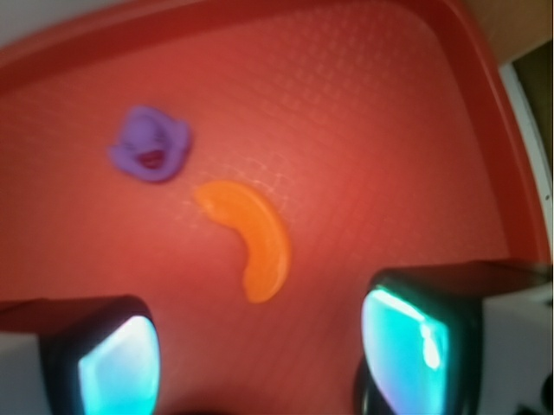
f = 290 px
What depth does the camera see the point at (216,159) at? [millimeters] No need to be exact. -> It's roughly 138 mm from the lens.
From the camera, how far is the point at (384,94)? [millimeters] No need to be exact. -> It's roughly 149 mm from the lens.
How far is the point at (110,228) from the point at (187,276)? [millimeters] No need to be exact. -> Around 42 mm, point to point.
